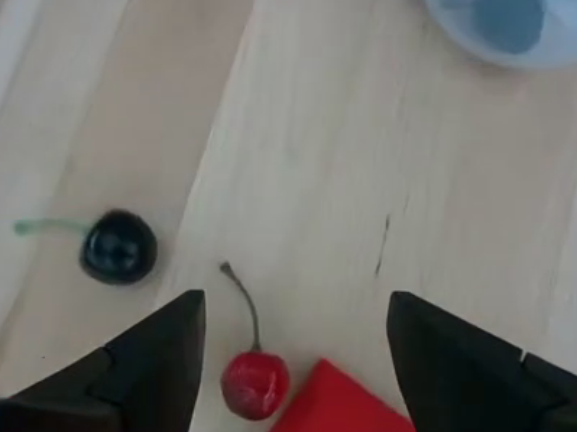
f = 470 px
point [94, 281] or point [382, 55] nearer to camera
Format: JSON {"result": "point [94, 281]"}
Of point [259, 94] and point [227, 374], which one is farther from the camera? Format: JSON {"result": "point [259, 94]"}
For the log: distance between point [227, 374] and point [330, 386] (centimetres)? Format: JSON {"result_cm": 3.7}
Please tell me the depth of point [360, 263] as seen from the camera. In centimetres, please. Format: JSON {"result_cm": 17.0}
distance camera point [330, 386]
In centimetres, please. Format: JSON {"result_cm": 15.9}
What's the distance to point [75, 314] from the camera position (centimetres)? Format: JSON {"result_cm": 15.7}
